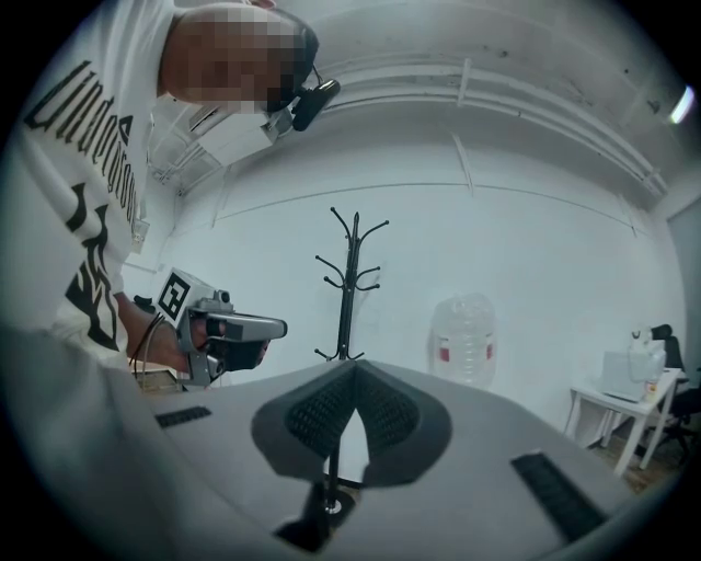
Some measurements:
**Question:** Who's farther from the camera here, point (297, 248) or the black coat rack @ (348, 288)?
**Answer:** point (297, 248)

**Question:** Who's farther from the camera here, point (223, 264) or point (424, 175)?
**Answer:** point (223, 264)

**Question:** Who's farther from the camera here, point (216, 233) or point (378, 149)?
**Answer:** point (216, 233)

